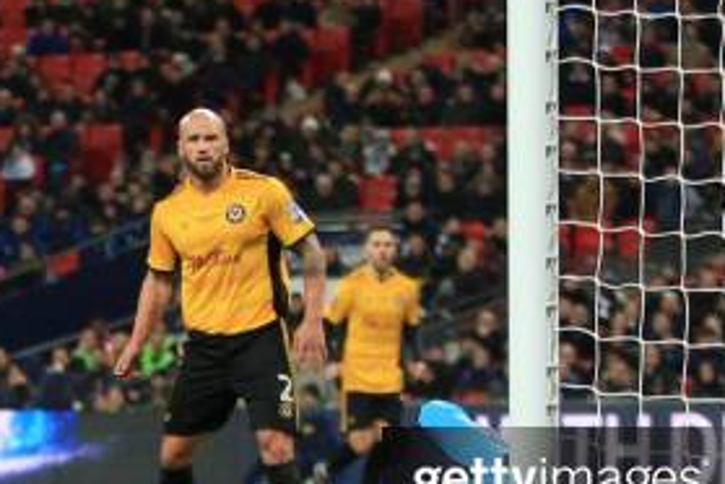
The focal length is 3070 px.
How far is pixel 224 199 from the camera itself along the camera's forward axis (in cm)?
1518

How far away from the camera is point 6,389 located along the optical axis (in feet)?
103

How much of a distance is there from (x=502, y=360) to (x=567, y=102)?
3.03 m

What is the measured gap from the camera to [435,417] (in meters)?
9.66

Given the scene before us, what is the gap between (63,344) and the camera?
1292 inches

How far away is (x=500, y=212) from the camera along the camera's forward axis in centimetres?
3134

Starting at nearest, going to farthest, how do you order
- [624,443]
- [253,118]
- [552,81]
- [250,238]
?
[552,81], [250,238], [624,443], [253,118]

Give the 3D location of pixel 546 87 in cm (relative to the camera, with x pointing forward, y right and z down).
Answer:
(901, 54, -45)

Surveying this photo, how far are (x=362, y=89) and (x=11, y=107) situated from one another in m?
4.87

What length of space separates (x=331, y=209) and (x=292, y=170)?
78cm

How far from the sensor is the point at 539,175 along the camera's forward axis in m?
8.94

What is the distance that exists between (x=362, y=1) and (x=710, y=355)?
1473 cm

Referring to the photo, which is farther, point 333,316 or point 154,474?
point 154,474

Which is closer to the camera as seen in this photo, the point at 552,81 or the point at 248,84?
the point at 552,81

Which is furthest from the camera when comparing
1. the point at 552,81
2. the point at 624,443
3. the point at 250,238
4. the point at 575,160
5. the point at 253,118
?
the point at 253,118

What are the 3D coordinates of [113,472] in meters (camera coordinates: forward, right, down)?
(30.37, -2.48, 2.28)

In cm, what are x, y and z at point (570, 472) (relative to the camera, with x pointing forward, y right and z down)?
(935, 63, 70)

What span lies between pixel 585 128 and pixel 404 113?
5.23 metres

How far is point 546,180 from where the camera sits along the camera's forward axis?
29.5 ft

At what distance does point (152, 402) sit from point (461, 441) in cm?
2127

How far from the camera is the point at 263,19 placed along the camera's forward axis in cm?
3732

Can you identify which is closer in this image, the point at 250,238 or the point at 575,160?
the point at 250,238

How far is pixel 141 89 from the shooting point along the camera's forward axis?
36.3 metres
